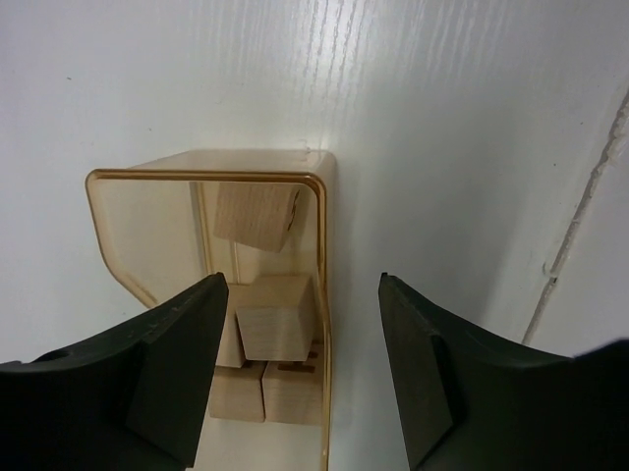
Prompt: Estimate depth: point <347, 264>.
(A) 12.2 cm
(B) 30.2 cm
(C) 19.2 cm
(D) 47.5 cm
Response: (C)

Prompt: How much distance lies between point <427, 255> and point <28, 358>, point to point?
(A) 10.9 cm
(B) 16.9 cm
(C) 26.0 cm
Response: (C)

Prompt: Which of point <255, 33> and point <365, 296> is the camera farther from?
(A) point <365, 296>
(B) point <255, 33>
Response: (A)

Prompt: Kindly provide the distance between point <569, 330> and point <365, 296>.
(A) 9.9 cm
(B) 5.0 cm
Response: (A)

